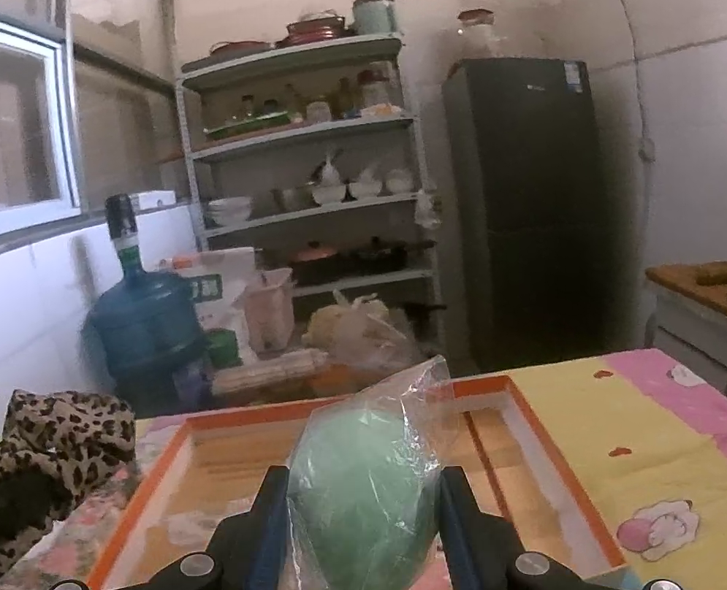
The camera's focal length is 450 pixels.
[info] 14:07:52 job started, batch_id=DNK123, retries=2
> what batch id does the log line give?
DNK123
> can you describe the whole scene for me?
it looks like a kitchen or storage room, with a metal shelf of bowls, pots and jars against the back wall and a dark fridge beside it. in front, a gripper is holding a green item in clear plastic over a shallow orange-rimmed tray on a patterned cloth. there's a large blue water jug and a window on the left.
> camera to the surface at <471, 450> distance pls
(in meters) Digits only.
0.33
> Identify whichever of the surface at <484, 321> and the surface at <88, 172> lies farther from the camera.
surface at <484, 321>
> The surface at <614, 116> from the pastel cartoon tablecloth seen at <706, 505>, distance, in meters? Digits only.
2.02
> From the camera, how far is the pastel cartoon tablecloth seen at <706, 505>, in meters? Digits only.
0.21
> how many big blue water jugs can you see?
there's one big blue water jug, on the left.
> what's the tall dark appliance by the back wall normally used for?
it's a fridge, so it's used to keep food and drinks cold.
